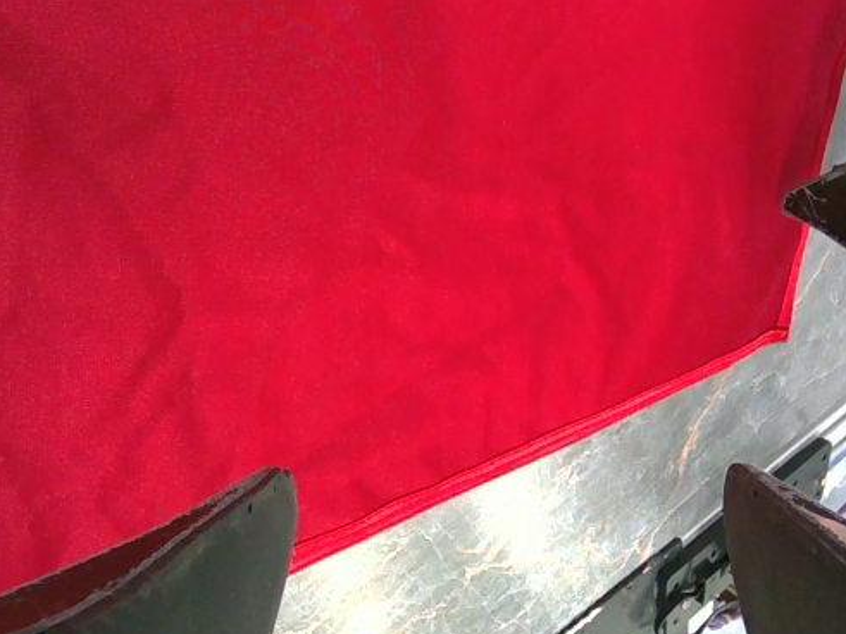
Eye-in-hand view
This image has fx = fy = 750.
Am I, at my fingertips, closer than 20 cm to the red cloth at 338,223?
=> yes
